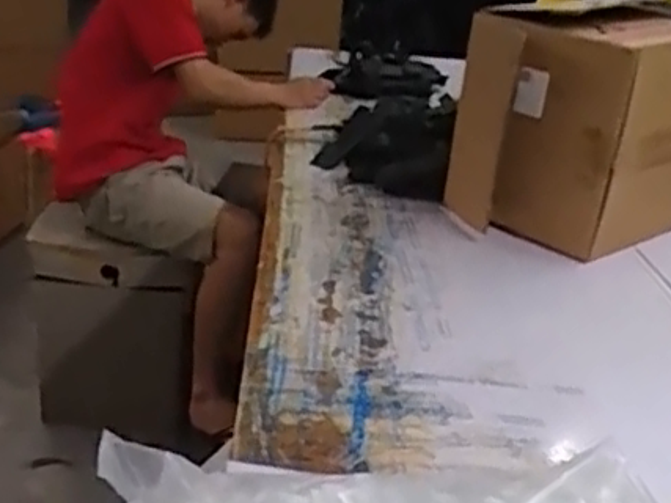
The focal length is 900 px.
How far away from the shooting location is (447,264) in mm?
1405

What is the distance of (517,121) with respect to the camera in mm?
1488

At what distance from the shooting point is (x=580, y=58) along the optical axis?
4.715ft

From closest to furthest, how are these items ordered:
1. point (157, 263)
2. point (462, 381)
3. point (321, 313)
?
point (462, 381) < point (321, 313) < point (157, 263)

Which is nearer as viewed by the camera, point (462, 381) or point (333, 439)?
point (333, 439)

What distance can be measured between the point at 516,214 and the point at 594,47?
0.288 meters

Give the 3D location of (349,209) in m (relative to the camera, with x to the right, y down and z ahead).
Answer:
(0.025, -0.076, 1.634)

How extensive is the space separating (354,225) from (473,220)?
0.204 m

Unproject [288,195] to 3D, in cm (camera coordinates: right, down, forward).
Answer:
(-8.7, -10.2, 164.1)

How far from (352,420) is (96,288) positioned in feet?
4.430

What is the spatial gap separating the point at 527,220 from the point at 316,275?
15.51 inches

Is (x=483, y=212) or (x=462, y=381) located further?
(x=483, y=212)

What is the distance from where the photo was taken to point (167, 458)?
72.6cm

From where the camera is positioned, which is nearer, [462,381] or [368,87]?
[462,381]

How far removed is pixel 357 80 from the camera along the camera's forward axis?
2691 millimetres

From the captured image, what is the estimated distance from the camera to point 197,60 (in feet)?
7.521

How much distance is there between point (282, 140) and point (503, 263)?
0.837 meters

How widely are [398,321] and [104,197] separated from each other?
1.211 metres

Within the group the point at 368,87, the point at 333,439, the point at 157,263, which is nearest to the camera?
the point at 333,439

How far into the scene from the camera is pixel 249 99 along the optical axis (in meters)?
2.495

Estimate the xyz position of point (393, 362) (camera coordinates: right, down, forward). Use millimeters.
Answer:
(70, 135, 1100)

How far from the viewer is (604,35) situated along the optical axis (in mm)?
1447

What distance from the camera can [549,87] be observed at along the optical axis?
1.468 m
